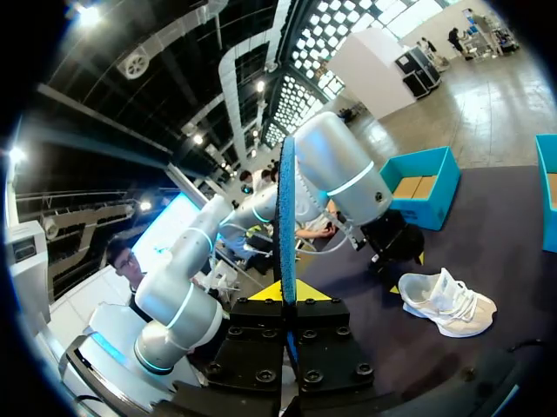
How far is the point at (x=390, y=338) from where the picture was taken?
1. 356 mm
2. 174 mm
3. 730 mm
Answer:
1.
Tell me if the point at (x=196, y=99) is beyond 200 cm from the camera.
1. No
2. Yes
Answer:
2.
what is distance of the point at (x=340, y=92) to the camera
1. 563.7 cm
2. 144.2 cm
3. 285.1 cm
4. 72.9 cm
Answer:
1.
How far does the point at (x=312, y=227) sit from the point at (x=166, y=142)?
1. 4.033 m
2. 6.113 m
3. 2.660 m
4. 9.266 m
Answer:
2.
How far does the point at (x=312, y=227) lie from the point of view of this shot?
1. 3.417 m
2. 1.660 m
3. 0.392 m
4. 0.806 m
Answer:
2.
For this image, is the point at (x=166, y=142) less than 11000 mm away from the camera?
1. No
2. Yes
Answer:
2.
